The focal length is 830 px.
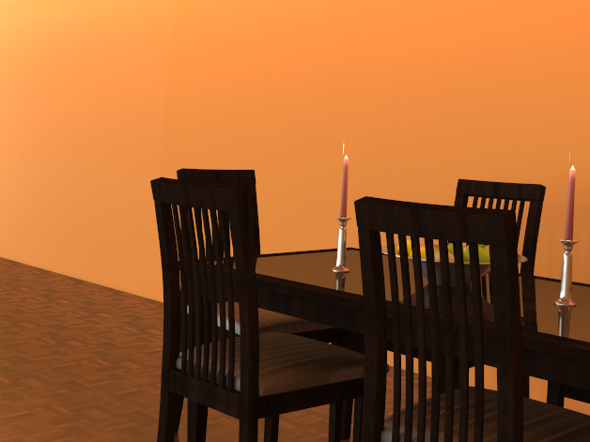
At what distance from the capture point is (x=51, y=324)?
3.88m

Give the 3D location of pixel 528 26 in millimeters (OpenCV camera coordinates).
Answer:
(830, -693, 2986)

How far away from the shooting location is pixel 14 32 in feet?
18.7

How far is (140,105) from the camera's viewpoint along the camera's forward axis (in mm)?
4650

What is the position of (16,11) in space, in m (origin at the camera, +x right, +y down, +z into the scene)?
(-1.95, -1.46, 5.66)

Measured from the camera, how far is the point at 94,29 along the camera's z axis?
497 centimetres

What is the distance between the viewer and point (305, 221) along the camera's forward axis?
12.4 feet

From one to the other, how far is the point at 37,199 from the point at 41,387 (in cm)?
283

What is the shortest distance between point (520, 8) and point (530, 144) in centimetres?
49

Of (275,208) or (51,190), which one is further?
(51,190)

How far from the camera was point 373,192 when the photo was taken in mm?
3503

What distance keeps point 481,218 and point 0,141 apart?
526cm

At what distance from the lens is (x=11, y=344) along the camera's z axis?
3466mm

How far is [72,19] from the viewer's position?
5.14m

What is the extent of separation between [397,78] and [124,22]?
203 cm

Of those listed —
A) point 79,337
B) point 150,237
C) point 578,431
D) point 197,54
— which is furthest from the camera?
point 150,237

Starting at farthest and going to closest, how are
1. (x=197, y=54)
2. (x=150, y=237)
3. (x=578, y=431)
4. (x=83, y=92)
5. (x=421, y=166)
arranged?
1. (x=83, y=92)
2. (x=150, y=237)
3. (x=197, y=54)
4. (x=421, y=166)
5. (x=578, y=431)

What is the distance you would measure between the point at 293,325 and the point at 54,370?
50.2 inches

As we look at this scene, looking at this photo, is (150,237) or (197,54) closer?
(197,54)

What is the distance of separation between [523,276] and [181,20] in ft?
9.13

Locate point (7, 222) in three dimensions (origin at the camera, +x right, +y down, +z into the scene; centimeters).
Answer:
(-204, 1, 582)

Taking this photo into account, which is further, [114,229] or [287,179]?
[114,229]

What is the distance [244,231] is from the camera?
163cm
